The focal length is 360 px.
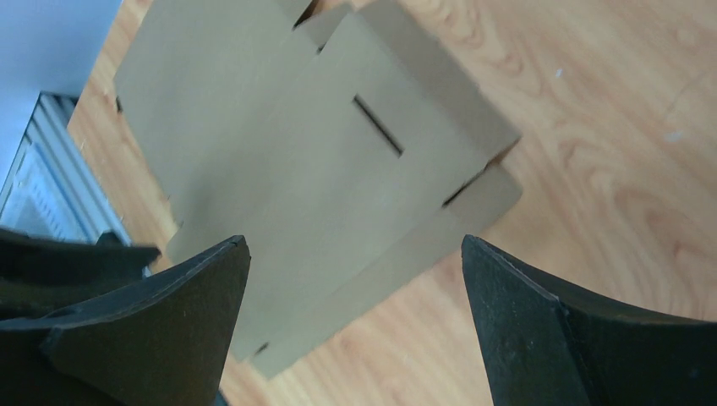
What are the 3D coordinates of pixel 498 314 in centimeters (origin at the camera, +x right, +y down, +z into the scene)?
(4.4, 3.5, 11.0)

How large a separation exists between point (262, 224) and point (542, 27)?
247 millimetres

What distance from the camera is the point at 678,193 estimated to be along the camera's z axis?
18.4 centimetres

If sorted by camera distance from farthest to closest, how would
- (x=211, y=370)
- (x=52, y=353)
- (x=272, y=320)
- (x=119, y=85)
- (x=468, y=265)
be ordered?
(x=119, y=85), (x=272, y=320), (x=468, y=265), (x=211, y=370), (x=52, y=353)

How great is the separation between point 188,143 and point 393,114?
21.1cm

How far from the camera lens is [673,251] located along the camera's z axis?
0.614 ft

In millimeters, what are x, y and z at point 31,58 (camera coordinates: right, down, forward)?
(-379, -167, 422)

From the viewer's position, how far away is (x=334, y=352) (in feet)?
0.963

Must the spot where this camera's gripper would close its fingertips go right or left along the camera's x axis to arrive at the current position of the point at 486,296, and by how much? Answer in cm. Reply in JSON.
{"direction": "right", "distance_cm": 5.0}

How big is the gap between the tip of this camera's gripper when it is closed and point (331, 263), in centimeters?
14.0

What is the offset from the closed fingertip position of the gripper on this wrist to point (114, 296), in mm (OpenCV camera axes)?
(-52, 5, -63)

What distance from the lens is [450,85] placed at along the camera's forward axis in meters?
0.231

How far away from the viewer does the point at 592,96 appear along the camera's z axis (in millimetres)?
197

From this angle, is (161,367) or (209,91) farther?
(209,91)

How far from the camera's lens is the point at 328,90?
0.272m

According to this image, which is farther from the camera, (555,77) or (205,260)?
(555,77)

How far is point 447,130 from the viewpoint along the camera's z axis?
9.22 inches

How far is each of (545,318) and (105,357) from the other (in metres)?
0.091

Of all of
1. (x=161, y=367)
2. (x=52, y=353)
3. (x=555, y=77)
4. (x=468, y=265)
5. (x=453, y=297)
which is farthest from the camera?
(x=453, y=297)

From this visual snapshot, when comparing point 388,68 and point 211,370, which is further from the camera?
point 388,68

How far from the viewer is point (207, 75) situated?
0.327 metres

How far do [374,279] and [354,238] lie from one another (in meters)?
0.033

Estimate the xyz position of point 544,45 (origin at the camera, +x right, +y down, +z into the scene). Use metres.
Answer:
(0.108, -0.089, 0.204)

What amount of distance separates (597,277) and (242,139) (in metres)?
0.278

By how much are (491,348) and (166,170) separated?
350mm

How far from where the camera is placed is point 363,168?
10.43 inches

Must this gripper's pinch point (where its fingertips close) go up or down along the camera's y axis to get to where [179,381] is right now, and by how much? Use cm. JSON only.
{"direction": "down", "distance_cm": 2.8}
